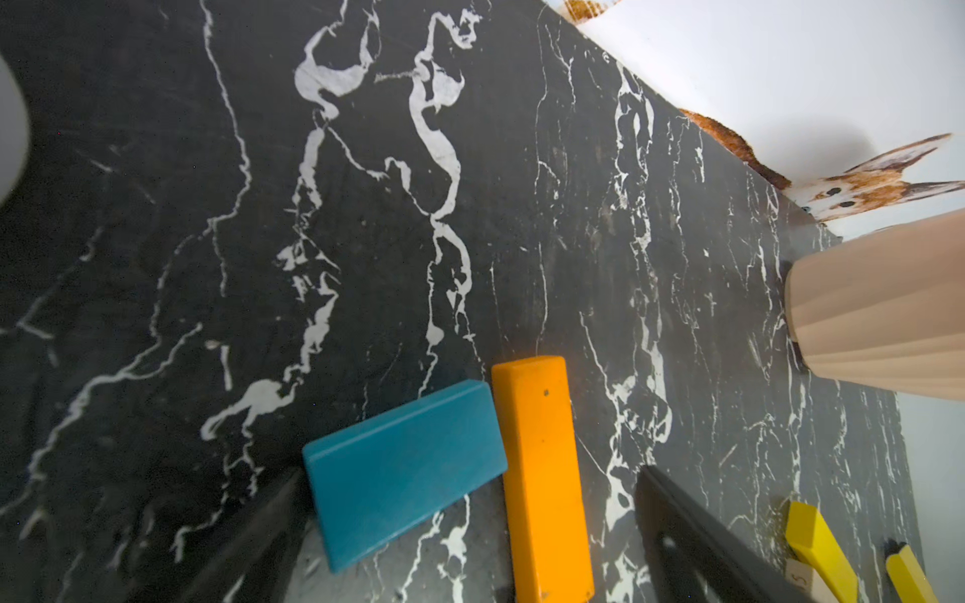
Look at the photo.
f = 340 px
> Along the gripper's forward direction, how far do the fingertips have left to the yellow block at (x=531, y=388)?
0.037 m
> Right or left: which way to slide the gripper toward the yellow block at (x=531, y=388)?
right
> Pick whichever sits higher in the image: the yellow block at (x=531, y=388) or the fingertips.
the yellow block at (x=531, y=388)
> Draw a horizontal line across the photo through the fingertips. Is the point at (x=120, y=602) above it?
no
